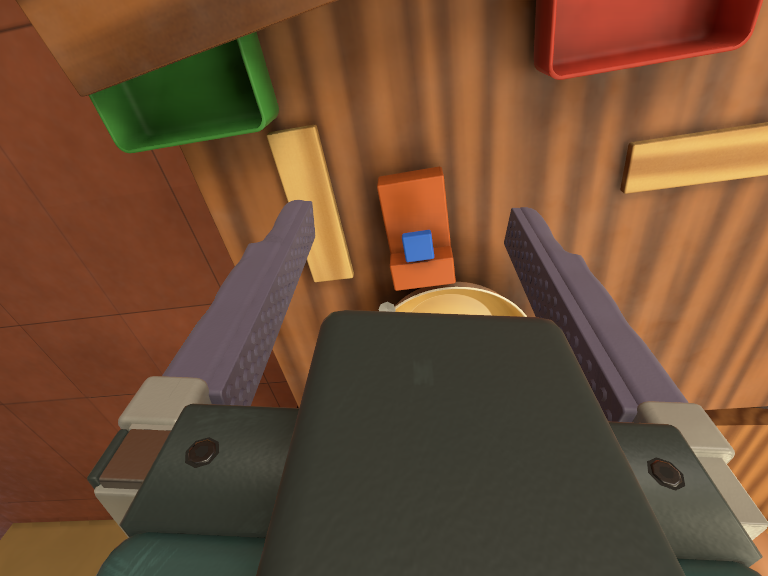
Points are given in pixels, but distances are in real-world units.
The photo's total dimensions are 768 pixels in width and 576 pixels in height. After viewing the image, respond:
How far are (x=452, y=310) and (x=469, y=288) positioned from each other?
7.1 centimetres

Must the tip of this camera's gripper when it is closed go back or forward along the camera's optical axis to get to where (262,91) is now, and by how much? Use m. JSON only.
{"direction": "forward", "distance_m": 0.138}

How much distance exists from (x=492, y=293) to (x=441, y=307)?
7.6 cm

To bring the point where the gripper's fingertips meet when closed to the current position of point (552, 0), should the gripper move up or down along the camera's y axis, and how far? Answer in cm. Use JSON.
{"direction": "up", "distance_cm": 15.8}

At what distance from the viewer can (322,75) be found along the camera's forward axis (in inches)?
12.81

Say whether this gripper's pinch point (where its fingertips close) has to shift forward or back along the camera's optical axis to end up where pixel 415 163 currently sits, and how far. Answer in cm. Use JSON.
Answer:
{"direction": "forward", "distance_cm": 19.8}

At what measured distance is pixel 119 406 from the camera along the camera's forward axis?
6.832 feet

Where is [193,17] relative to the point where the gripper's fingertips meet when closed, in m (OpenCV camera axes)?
(-0.136, -0.149, 0.092)

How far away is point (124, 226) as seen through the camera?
1447 mm

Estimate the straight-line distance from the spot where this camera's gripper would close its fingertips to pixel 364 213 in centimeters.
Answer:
23.7

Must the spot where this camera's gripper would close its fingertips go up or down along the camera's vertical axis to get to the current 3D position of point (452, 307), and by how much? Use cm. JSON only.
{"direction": "down", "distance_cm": 5.0}

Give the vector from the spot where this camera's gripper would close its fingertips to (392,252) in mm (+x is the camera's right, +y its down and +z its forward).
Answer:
(-3, -8, 225)

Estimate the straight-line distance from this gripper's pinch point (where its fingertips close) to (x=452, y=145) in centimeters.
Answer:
21.8

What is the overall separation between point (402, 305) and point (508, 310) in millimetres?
118

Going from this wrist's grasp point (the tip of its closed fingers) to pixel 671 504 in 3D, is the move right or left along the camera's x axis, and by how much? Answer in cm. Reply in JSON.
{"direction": "right", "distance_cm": 2.8}

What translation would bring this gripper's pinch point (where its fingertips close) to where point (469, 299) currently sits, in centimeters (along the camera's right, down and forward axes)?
(8.5, 4.1, 27.8)

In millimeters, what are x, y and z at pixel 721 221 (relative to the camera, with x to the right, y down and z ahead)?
(329, -65, 384)

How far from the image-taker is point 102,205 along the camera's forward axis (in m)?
1.40

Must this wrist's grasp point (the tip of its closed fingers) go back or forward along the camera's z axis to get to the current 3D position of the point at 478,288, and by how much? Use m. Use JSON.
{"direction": "forward", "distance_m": 0.224}

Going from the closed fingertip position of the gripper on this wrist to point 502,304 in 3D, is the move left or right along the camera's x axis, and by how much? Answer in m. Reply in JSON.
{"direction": "right", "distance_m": 0.120}
